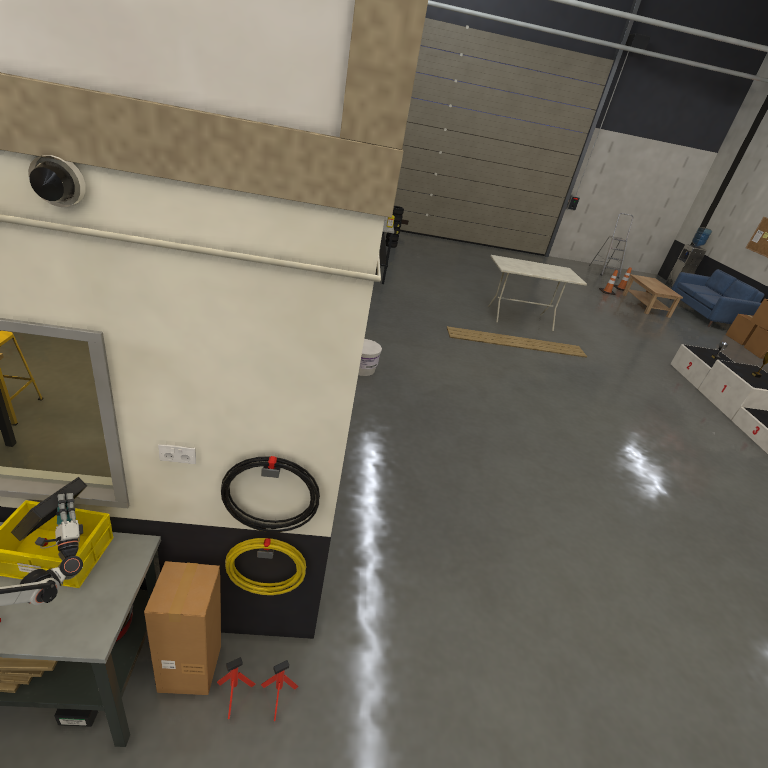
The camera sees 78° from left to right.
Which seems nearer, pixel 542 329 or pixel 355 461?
pixel 355 461

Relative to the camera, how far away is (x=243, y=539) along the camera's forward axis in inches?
88.49

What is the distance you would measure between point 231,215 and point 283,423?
0.806 meters

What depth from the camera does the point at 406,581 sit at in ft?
10.290

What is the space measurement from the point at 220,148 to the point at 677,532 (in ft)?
14.395

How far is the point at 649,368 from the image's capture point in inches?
266.68

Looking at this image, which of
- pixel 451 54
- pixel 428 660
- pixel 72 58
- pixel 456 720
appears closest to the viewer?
pixel 72 58

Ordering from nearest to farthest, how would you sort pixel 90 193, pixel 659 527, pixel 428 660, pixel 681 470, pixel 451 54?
1. pixel 90 193
2. pixel 428 660
3. pixel 659 527
4. pixel 681 470
5. pixel 451 54

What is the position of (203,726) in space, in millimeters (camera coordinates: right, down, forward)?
(-863, 1638, 2270)

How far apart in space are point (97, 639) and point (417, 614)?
179.8 centimetres

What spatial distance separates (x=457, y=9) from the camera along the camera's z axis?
27.029 feet

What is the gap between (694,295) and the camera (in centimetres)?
922.8

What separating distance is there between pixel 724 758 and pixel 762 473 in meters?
3.407

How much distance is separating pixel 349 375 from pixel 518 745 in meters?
2.158

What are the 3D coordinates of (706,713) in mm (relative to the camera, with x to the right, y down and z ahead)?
(1864, 1904, 2743)

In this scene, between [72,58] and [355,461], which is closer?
[72,58]

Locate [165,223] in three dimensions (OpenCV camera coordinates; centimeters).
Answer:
(-67.7, -49.7, 147.0)

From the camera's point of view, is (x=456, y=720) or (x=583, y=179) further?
(x=583, y=179)

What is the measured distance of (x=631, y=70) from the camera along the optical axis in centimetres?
941.3

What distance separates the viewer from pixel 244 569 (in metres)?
2.366

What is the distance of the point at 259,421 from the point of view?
188.5cm

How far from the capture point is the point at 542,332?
23.680 ft

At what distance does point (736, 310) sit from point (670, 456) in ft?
17.851
